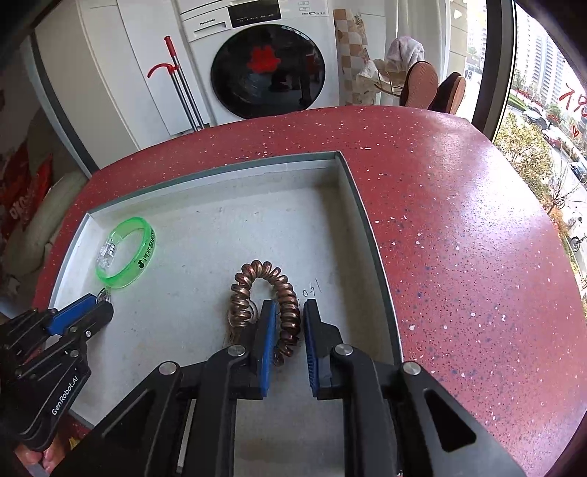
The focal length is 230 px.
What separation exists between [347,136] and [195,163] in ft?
0.630

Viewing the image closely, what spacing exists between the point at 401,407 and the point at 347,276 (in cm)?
9.6

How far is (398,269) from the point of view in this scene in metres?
0.143

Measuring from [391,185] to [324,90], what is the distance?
0.956 metres

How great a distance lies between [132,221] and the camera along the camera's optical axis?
19.1 cm

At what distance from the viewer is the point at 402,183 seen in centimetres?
18.7

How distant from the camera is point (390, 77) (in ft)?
1.847

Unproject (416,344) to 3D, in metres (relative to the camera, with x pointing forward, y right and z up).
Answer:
(0.114, 0.080, -0.058)

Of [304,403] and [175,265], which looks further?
[175,265]

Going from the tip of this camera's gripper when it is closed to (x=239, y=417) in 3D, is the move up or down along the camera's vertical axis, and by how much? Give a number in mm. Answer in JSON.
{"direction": "down", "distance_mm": 60}

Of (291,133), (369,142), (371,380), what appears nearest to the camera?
(371,380)

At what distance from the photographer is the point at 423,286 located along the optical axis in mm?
133

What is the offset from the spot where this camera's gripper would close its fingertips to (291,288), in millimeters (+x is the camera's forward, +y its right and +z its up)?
(3, 2, 14)

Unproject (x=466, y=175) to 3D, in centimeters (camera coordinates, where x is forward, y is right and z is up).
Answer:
(18.3, 20.2, 8.4)

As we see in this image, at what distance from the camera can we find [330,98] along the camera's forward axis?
0.895 metres

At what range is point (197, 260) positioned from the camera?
0.543 feet

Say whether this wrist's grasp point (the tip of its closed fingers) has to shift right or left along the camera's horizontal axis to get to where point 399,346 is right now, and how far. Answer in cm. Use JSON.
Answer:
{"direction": "right", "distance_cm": 4.9}

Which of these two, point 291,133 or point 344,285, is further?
point 291,133

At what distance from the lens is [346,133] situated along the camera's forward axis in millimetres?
244

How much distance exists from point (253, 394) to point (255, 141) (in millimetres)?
271

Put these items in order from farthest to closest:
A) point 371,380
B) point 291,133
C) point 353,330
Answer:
point 291,133 → point 353,330 → point 371,380

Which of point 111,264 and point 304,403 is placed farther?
point 111,264

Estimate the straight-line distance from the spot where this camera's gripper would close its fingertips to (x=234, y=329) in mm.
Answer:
35

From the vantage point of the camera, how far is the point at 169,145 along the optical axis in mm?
309

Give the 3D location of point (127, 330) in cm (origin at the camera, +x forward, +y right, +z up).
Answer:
(13.9, -12.8, -6.4)

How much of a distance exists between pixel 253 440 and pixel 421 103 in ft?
2.631
